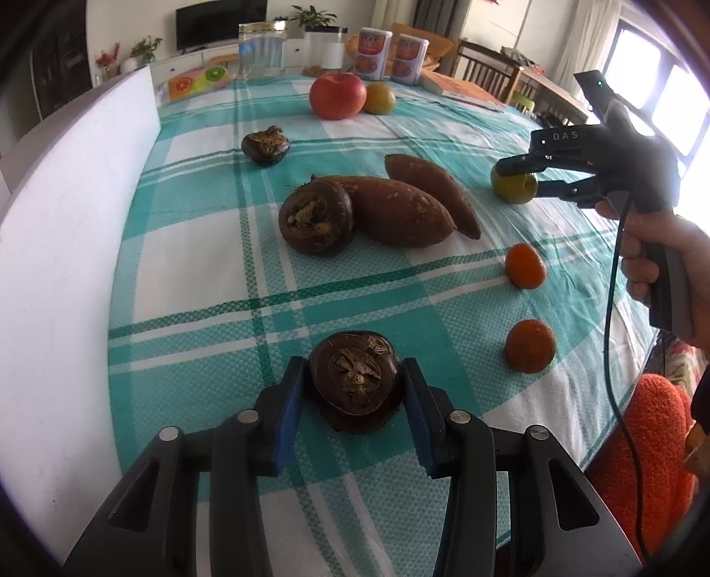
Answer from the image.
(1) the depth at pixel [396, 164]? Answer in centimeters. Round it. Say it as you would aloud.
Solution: Nineteen centimetres
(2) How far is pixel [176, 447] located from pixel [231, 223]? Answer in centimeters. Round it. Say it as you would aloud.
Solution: Fifteen centimetres
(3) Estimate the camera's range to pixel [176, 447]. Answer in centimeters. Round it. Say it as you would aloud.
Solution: Six centimetres
